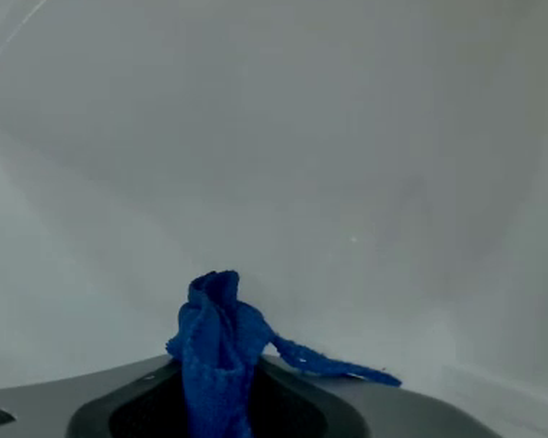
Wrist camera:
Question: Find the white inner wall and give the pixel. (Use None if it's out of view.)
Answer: 341,140

